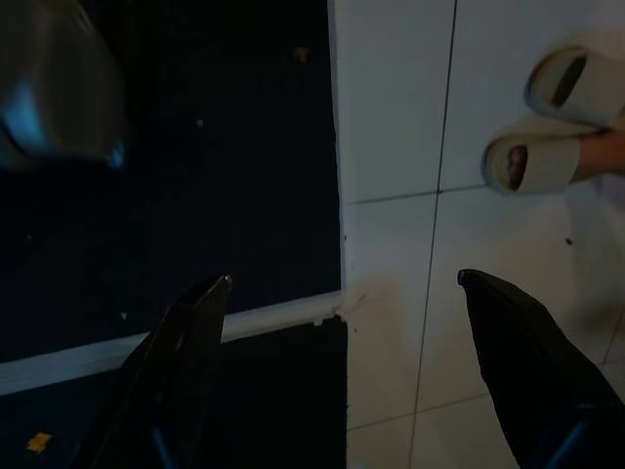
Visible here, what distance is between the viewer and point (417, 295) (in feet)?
2.926

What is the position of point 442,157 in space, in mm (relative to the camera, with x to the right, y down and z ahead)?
(254, -138, 769)

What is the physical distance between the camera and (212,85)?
1.998 feet

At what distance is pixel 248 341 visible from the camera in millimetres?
827

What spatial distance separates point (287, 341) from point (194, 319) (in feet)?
2.618

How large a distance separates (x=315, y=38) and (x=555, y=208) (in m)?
0.657

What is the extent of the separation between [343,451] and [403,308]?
0.424 meters

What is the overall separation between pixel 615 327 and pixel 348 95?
1.025m

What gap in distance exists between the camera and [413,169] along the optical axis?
0.763 meters

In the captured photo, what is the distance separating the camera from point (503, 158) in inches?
30.45

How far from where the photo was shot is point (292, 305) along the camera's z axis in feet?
2.684

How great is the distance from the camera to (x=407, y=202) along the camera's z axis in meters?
0.790

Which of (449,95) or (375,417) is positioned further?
(375,417)

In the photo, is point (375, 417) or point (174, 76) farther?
point (375, 417)

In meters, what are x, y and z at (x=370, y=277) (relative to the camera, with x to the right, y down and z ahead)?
(0.124, 0.104, 0.839)

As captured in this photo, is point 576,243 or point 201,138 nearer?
point 201,138

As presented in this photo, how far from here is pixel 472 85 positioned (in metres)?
0.724

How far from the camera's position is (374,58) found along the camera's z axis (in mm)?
657

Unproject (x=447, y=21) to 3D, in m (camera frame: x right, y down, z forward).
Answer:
(0.229, -0.349, 0.667)

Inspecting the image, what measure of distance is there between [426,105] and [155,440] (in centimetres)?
73.8

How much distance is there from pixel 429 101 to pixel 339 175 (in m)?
0.209
